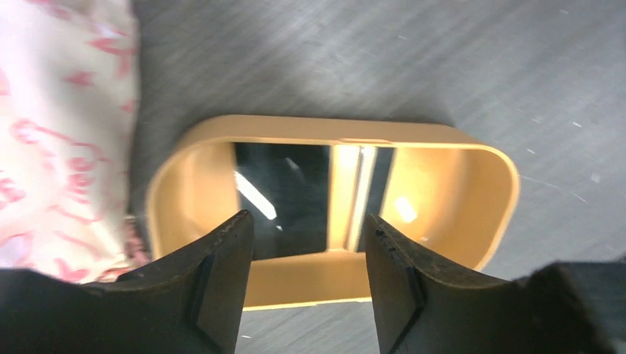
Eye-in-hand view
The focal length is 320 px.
> I want to know how far the pink-patterned cloth at (68, 38) is from the camera.
Options: 3.9 centimeters | 8.1 centimeters
8.1 centimeters
> Would a move to the left bring the gripper in line with the pink-patterned cloth at (68, 38)?
Options: Yes | No
Yes
